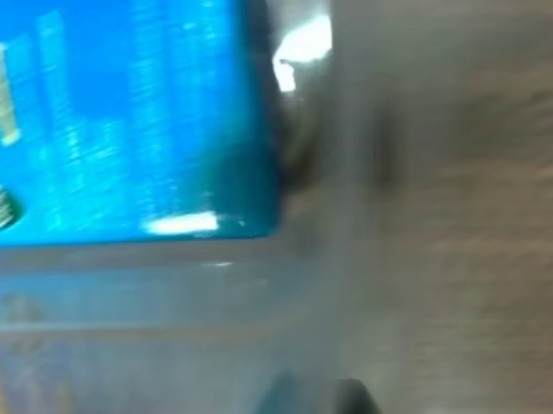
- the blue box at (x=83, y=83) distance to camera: 0.123 m
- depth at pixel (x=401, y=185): 0.142 m
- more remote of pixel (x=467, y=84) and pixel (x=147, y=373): pixel (x=147, y=373)
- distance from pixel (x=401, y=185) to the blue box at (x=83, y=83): 0.082 m
